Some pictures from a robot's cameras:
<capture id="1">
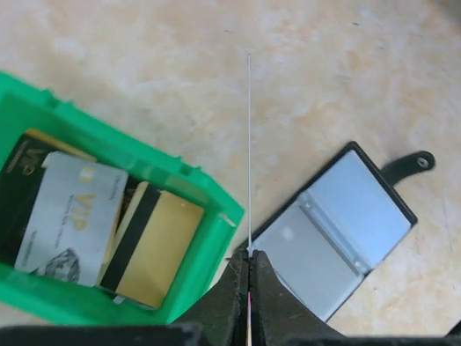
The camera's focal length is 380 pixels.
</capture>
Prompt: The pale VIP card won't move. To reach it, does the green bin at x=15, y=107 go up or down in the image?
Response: down

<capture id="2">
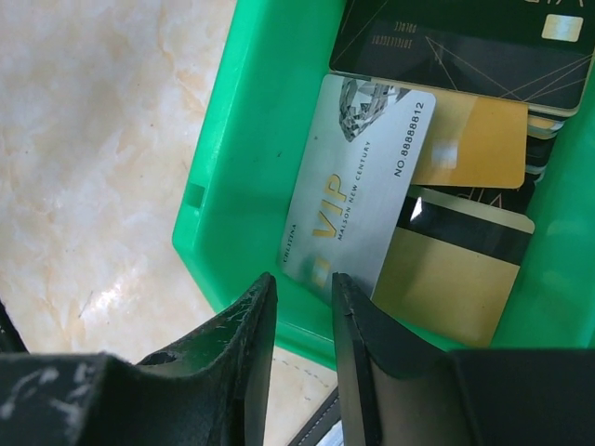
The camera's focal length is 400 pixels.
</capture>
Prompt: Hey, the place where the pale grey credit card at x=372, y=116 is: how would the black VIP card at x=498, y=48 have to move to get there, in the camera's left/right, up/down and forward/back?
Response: left: 0.042 metres / down: 0.022 metres / forward: 0.007 metres

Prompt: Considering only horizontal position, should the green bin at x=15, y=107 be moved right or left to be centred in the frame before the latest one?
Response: right

